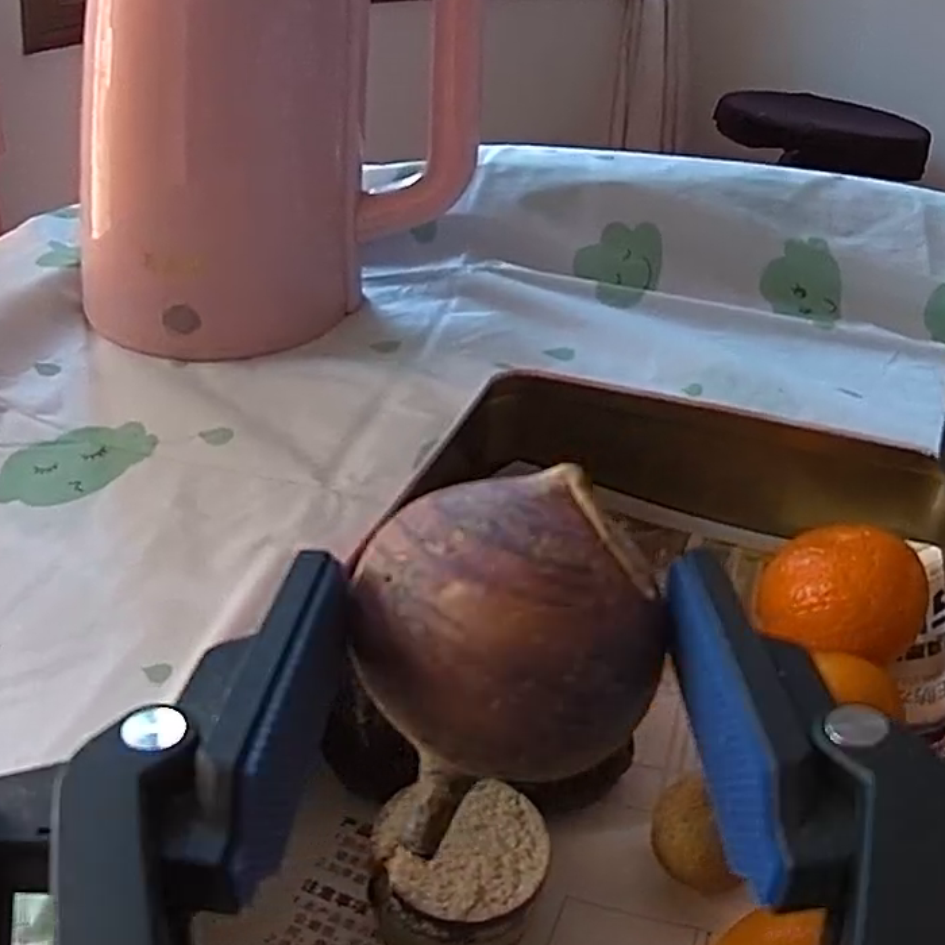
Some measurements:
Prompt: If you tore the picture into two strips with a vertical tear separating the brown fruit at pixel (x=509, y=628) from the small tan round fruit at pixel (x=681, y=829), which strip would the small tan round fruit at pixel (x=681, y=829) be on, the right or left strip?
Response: Right.

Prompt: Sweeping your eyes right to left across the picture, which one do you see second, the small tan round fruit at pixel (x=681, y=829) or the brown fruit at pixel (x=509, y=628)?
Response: The brown fruit.

